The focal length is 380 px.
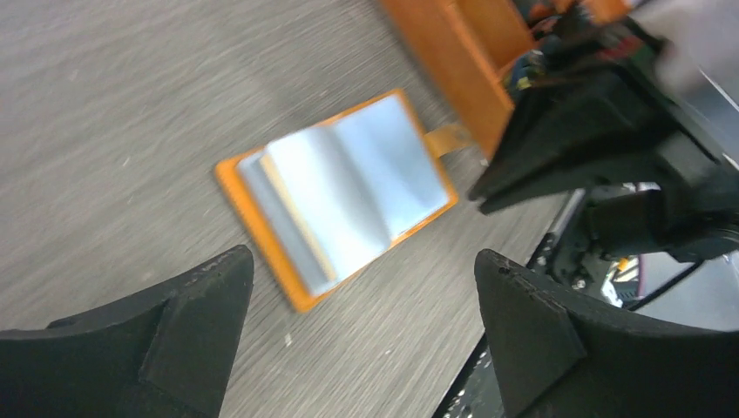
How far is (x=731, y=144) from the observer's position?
0.146 metres

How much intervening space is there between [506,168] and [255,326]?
172 millimetres

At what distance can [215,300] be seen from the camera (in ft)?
0.363

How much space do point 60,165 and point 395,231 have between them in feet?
0.646

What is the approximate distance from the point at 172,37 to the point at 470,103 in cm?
23.3

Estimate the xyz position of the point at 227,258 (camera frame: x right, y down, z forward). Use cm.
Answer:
(-4.8, 1.6, 12.7)

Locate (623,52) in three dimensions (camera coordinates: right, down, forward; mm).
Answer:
(100, -63, 147)

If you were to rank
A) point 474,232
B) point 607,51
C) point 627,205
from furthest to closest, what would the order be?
point 627,205 → point 474,232 → point 607,51

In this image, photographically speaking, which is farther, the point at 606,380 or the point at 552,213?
the point at 552,213

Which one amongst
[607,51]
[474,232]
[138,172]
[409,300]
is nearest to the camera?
[607,51]

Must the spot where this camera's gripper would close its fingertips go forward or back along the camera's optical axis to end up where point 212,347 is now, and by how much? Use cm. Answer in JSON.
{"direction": "back", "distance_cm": 4.1}

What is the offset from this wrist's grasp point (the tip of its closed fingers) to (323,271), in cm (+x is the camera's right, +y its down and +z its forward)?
(-2.6, 1.9, 8.4)

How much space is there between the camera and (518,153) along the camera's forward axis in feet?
0.682

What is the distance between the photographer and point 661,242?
1.108 feet

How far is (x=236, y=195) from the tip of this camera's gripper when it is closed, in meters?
0.112

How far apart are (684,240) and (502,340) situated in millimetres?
298

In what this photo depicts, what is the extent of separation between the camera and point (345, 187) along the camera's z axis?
0.251 m

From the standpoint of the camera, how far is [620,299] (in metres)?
0.413

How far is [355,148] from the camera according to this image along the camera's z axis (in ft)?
0.874

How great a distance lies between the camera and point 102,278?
187mm

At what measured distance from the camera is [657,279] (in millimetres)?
460

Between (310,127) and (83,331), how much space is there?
0.211m

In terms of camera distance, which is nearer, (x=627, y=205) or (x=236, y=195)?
(x=236, y=195)

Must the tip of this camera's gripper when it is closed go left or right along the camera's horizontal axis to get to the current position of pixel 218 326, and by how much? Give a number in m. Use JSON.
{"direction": "left", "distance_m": 0.043}

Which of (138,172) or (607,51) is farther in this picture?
(138,172)

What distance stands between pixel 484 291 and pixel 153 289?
106 millimetres

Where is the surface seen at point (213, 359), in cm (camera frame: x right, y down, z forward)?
(-4.5, 4.3, 10.9)
